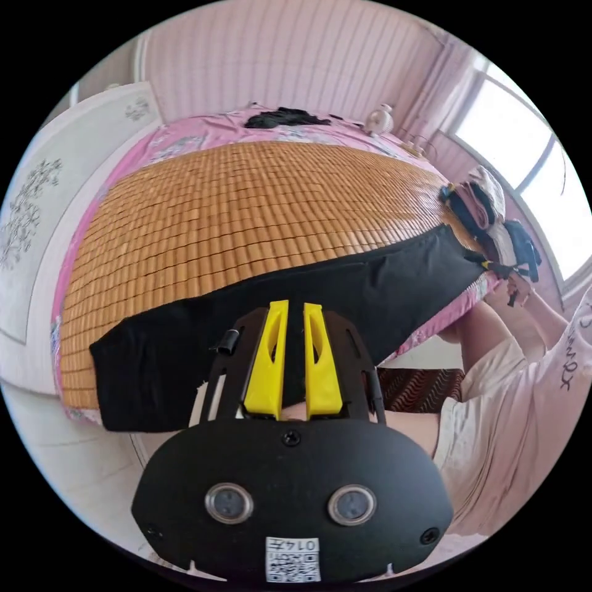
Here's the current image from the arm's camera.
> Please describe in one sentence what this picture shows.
A hand-held gripper is positioned before a bed covered with a woven mat, on which a dark garment is laid out, while a person sits at the right near a bright window.
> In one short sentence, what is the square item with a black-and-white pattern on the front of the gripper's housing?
It is a label bearing a QR code.
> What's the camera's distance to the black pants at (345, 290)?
About 14.1 inches.
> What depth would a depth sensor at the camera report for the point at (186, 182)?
About 18.2 inches.
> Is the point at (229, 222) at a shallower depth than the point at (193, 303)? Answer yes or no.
No.
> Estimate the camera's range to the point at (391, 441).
About 1.7 inches.
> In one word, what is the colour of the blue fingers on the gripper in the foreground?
Yellow.
